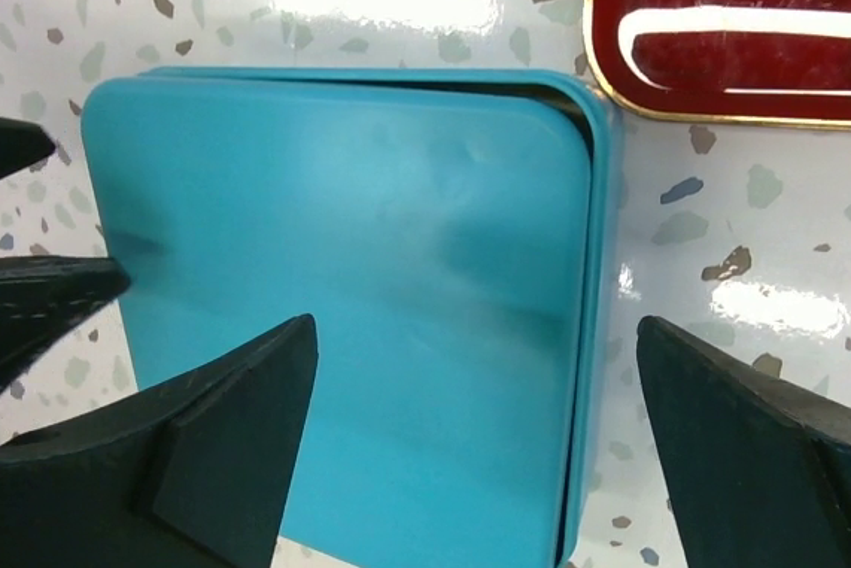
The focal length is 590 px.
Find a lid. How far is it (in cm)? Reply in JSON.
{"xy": [745, 6], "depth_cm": 19.4}
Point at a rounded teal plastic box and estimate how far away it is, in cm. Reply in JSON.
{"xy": [428, 210], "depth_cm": 17.6}
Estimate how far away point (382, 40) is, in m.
0.239
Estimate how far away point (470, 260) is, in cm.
17.7
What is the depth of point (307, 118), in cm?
18.1
